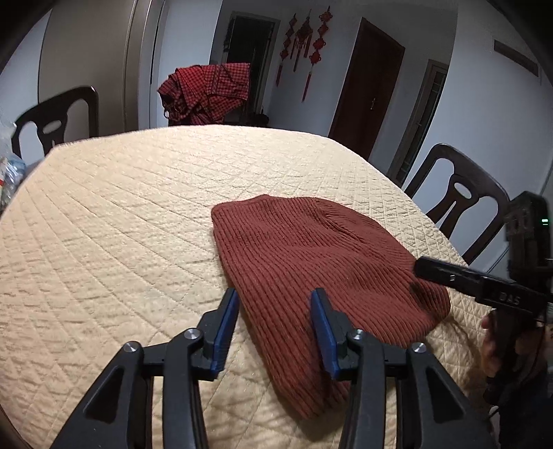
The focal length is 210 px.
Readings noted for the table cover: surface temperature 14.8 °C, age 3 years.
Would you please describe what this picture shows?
A reddish-brown ribbed fabric item lies on a cream quilted table, with black gripper fingers in front, chairs around the table, and another gripper held by a hand on the right.
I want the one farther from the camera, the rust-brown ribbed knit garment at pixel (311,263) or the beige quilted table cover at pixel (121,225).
the beige quilted table cover
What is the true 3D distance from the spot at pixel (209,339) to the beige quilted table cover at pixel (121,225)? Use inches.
8.2 inches
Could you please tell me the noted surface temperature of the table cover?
The noted surface temperature of the table cover is 14.8 °C.
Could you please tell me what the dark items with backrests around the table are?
They are chairs.
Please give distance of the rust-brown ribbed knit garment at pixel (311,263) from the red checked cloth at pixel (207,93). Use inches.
41.0 inches
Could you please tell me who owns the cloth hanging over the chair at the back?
I can't tell from the photo.
